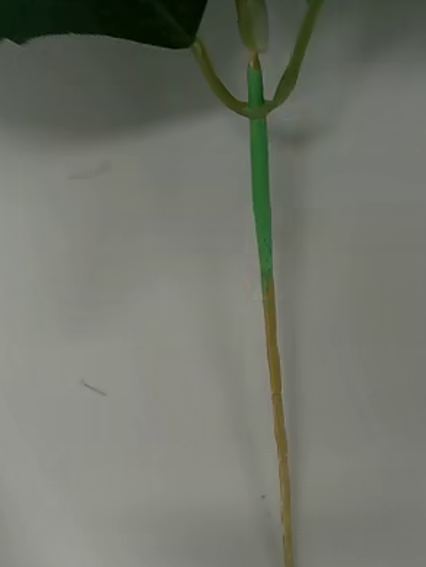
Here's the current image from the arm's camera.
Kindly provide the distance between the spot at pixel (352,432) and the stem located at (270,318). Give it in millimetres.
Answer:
40 millimetres
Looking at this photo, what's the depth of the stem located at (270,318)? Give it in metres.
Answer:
0.142 metres
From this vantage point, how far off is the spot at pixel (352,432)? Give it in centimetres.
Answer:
15.1 centimetres
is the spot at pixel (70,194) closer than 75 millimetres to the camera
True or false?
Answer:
false
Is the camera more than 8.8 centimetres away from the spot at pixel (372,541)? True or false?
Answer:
true
